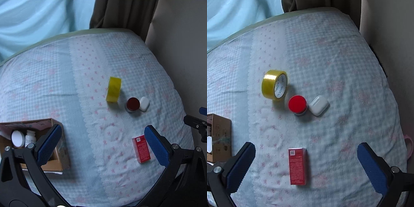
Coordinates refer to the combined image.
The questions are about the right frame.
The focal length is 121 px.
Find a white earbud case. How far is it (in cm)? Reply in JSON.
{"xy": [318, 105], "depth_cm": 34.7}
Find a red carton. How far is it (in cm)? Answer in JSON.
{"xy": [298, 166], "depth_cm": 28.7}
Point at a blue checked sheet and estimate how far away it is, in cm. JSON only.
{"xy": [344, 63], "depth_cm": 38.1}
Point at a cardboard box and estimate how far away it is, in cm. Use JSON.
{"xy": [222, 132], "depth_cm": 34.7}
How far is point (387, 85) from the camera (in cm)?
34.7
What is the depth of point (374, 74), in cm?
35.6
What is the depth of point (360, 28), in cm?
60.9
